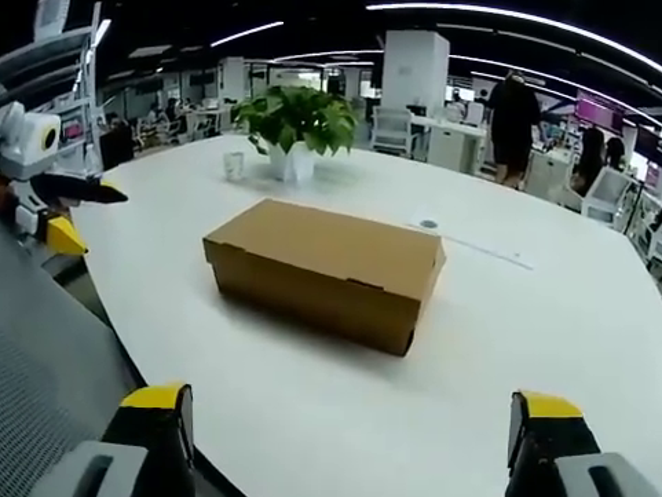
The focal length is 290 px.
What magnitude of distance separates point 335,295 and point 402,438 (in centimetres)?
17.0

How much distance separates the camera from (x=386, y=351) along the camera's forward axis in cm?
33.0

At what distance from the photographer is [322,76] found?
567.7 cm

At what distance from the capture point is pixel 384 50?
4.71 metres

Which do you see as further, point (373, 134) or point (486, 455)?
point (373, 134)

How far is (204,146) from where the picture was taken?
59.35 inches

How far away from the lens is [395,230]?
402 millimetres

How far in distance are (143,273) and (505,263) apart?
68.9cm

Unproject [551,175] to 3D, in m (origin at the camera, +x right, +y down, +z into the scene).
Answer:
(2.287, -0.788, 2.339)

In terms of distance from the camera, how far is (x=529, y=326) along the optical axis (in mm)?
350

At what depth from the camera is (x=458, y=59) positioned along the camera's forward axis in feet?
16.74

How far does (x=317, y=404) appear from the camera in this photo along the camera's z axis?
26.9 centimetres

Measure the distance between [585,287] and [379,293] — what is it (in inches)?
19.40

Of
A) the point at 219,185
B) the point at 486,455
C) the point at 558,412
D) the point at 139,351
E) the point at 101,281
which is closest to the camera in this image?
the point at 558,412

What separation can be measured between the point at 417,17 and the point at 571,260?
17.823ft

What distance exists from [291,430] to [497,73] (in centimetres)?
722.0

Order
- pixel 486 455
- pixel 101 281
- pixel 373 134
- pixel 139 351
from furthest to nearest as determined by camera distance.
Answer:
pixel 373 134
pixel 101 281
pixel 139 351
pixel 486 455

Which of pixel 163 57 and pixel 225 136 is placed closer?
pixel 225 136

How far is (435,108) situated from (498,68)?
2102 mm

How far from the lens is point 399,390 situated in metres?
0.28

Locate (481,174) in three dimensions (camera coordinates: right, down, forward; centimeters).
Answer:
(166.8, -84.7, 287.9)

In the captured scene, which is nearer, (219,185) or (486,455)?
(486,455)

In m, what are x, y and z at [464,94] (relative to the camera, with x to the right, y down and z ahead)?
(2.922, -3.490, 5.355)
